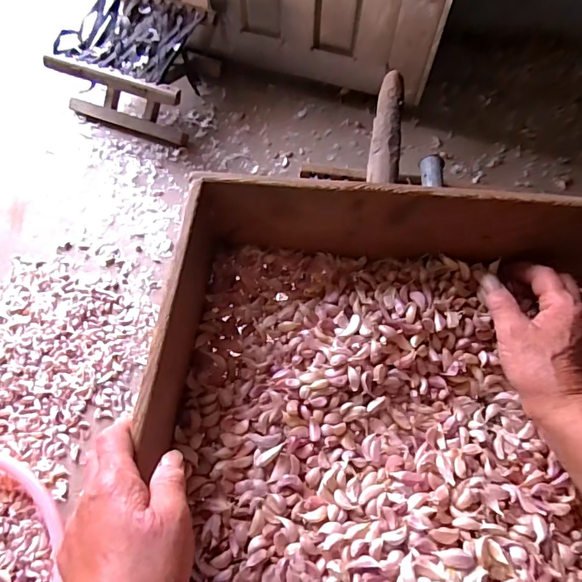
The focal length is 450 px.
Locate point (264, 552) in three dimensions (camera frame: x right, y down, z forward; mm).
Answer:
(-22, 212, 354)

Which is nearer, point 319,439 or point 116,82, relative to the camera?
point 319,439

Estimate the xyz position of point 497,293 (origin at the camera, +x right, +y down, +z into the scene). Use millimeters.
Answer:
(185, 3, 410)

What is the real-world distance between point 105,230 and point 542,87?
3.190 feet

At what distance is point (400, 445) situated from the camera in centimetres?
40.0

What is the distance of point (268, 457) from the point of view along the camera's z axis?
1.261 feet

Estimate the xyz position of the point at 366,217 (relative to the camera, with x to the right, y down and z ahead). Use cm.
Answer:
(7.1, -6.9, 43.6)

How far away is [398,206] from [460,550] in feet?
0.948

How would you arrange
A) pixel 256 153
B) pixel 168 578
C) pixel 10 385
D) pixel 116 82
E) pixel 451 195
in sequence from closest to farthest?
pixel 168 578, pixel 451 195, pixel 10 385, pixel 116 82, pixel 256 153

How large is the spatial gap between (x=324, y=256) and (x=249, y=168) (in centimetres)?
53.0

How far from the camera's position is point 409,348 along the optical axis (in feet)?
1.404

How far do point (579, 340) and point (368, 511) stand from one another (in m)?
0.221

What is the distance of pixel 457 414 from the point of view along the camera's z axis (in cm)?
41.7

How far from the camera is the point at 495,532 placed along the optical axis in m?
0.354

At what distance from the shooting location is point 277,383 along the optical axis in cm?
42.2

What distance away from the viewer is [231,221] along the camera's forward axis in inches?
17.89

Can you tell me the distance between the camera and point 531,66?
104.4cm

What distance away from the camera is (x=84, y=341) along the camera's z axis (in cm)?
78.1

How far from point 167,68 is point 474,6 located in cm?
67.5

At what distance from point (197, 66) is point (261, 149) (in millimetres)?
256

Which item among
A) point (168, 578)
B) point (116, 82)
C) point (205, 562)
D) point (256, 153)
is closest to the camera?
point (168, 578)

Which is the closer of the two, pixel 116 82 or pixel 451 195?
pixel 451 195
